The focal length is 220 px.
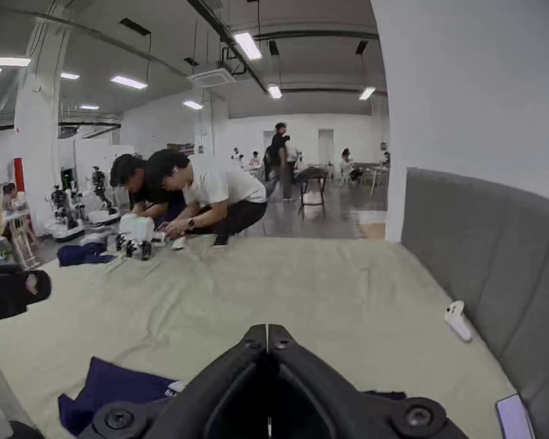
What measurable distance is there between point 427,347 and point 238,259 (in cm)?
74.0

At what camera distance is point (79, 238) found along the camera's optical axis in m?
2.65

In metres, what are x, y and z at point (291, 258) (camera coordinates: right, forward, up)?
(0.072, 0.883, -0.159)

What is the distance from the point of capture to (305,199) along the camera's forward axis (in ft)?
10.70

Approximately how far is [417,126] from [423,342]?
0.98 m

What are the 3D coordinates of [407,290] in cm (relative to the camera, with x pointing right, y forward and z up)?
(44.3, 60.7, -22.7)

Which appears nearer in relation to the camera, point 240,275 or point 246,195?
point 240,275

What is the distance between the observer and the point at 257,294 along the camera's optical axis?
638 millimetres

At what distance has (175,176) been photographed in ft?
3.68

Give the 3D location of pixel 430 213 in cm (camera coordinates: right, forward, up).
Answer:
(61.5, 71.6, 3.2)

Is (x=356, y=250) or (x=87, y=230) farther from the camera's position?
(x=87, y=230)

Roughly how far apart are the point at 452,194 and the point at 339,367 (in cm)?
63.5

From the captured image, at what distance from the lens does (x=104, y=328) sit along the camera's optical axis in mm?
435

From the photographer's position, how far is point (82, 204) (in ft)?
9.60

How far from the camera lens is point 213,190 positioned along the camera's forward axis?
119.0cm

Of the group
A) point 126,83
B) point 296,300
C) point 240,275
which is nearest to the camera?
point 296,300

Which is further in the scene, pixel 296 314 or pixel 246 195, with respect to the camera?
pixel 246 195

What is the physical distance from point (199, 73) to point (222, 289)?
5.95m

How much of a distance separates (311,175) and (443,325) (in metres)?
2.78

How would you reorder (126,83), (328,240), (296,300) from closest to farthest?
(296,300)
(328,240)
(126,83)

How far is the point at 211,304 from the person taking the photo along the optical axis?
1.930 ft

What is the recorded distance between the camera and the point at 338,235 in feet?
8.45

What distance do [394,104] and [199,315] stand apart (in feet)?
5.08
